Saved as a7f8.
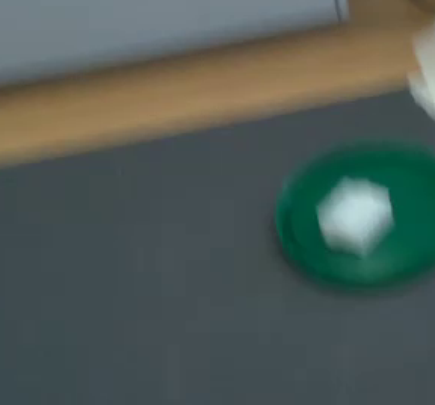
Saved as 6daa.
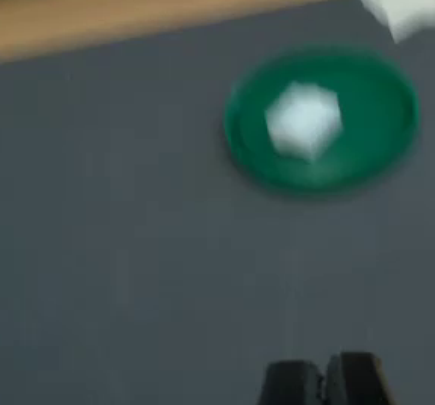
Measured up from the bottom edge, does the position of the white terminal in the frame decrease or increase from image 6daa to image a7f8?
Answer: decrease
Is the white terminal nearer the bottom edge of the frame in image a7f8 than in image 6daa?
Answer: yes
